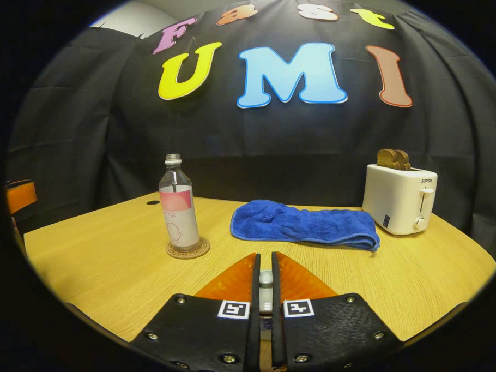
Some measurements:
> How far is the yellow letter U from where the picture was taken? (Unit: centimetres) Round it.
56 centimeters
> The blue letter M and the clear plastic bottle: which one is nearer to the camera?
the clear plastic bottle
